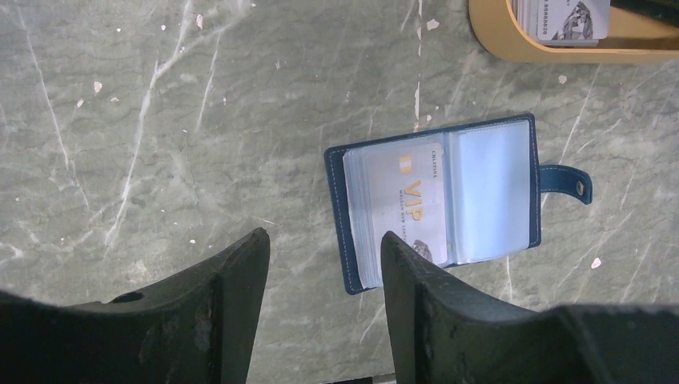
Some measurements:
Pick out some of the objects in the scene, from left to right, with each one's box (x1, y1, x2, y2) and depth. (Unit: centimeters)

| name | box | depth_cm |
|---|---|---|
| blue card holder | [324, 114, 593, 294] | 23.2 |
| white VIP card | [367, 143, 448, 265] | 22.7 |
| tan tray | [468, 0, 679, 63] | 25.8 |

